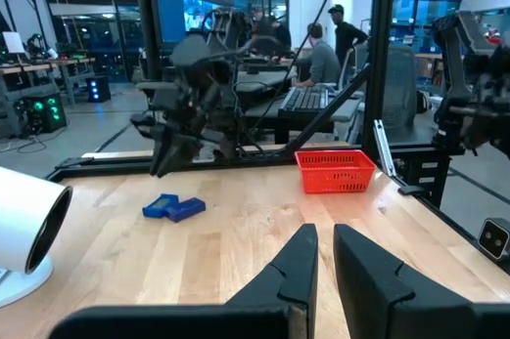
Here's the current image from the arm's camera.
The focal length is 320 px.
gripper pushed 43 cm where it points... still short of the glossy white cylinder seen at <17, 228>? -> Nope.
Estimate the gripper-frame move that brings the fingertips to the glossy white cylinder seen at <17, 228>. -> 0.29 m left; 0.10 m down; 0.19 m forward.
